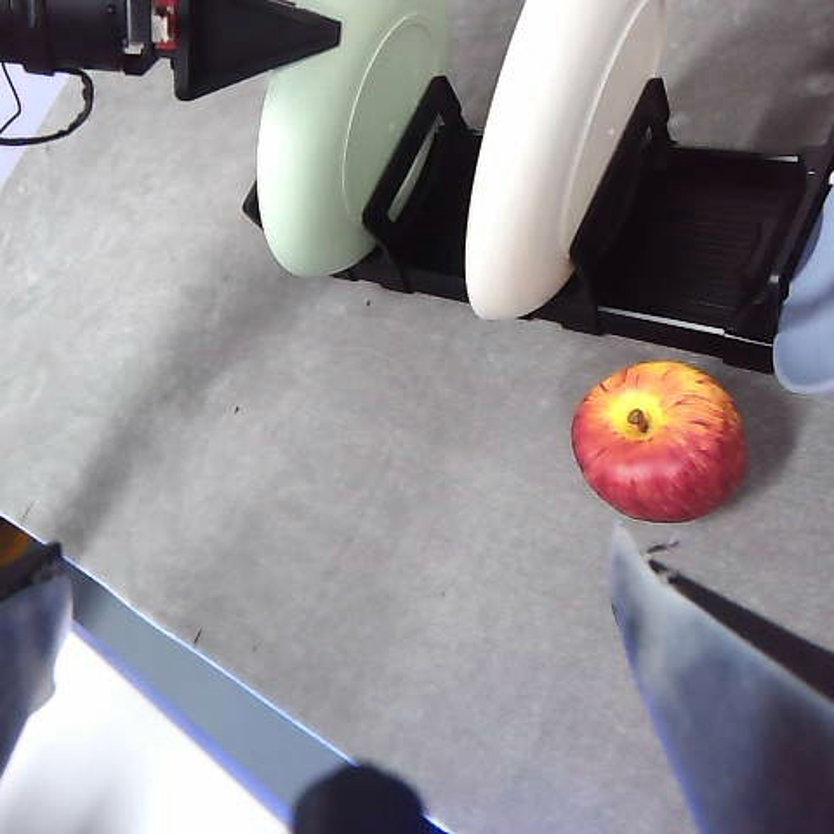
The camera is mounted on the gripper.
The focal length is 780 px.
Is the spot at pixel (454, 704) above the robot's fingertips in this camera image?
no
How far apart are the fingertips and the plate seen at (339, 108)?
around 326 millimeters
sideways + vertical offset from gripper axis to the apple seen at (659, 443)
134 millimeters right, then 61 millimeters down
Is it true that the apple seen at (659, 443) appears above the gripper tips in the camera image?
yes
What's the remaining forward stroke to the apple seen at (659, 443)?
around 194 millimeters
